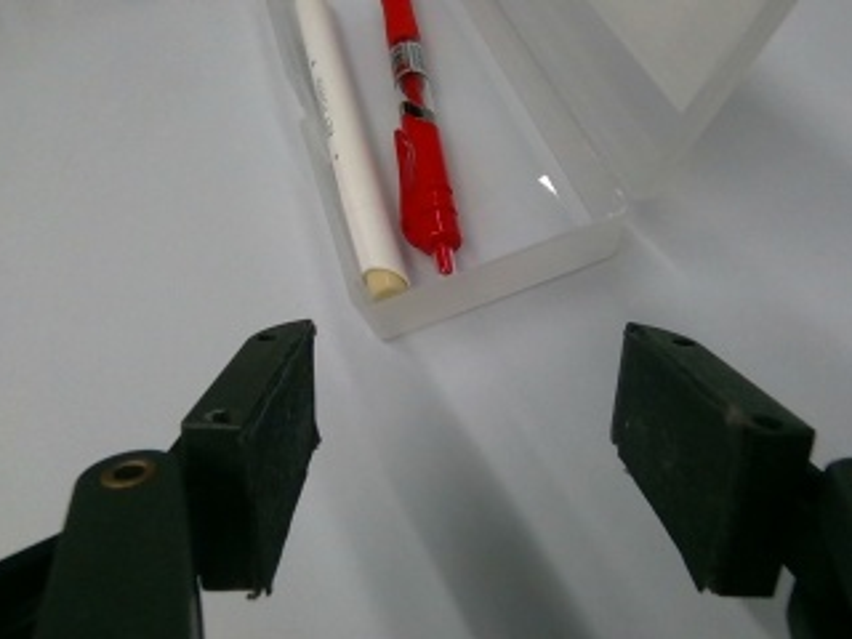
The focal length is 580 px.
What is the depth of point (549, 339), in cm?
14.9
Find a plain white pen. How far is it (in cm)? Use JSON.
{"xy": [368, 219], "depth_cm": 16.6}
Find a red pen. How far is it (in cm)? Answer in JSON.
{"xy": [432, 232], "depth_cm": 16.1}
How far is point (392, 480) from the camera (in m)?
0.14
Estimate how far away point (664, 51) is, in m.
0.13
